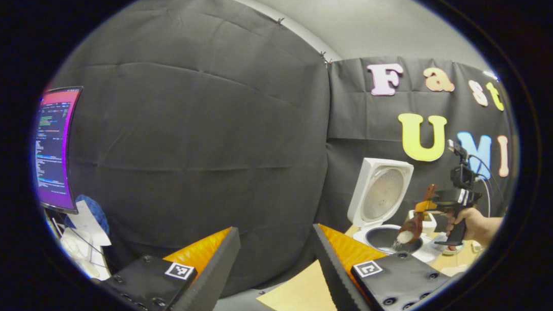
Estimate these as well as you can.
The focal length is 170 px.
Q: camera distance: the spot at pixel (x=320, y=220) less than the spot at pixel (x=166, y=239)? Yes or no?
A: no
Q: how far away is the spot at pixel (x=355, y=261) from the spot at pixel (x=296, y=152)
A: 0.888 m
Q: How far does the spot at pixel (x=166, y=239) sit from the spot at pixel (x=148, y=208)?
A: 0.173 m
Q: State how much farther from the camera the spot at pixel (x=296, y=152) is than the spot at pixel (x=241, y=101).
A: 0.291 m
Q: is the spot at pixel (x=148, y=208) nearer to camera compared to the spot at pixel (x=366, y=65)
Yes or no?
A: yes
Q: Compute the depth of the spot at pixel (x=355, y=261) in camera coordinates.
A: 0.075 m
